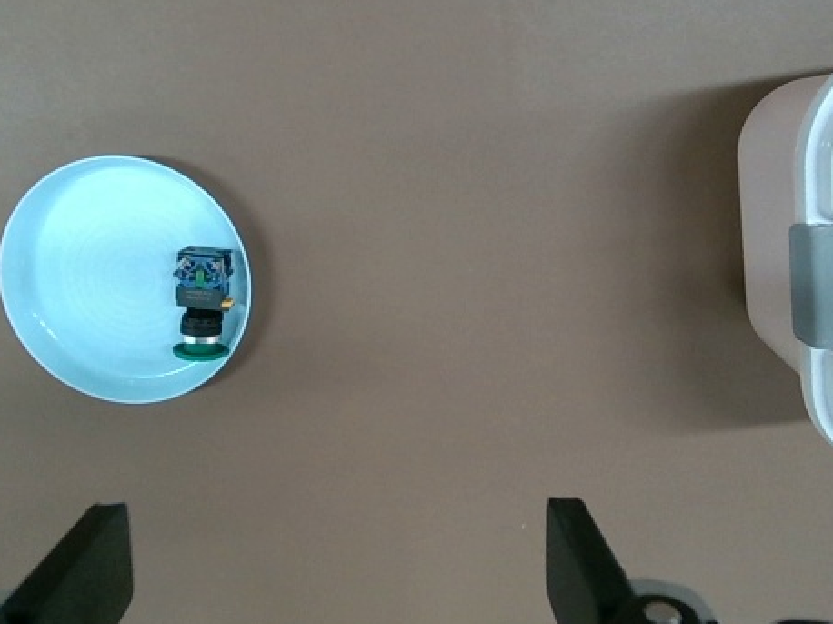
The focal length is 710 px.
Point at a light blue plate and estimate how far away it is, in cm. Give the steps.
Position in the image: (93, 239)
Opposite edges: (71, 386), (178, 173)
Size in pixels = sqrt((178 - 71)**2 + (386 - 173)**2) = 238 px
True size ~ 18.4 cm
Distance = focal length * true size / size in pixels = 710 * 18.4 / 238 = 54.9 cm
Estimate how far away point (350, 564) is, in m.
0.570
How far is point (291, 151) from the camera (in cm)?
50.5
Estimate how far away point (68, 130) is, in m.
0.508
